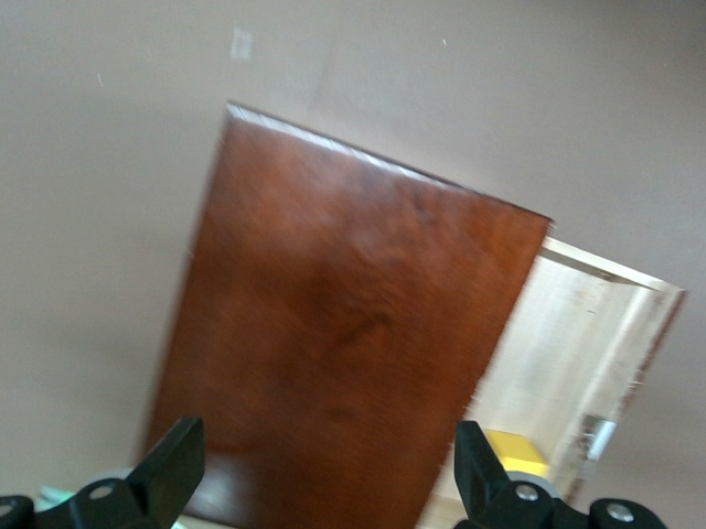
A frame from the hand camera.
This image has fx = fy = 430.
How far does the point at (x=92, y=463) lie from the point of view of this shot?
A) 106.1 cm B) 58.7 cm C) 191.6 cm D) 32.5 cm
B) 58.7 cm

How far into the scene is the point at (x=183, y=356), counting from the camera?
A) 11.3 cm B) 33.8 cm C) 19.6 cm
B) 33.8 cm

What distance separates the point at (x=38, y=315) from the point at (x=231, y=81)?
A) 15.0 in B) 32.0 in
A) 15.0 in

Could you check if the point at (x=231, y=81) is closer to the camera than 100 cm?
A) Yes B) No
A) Yes

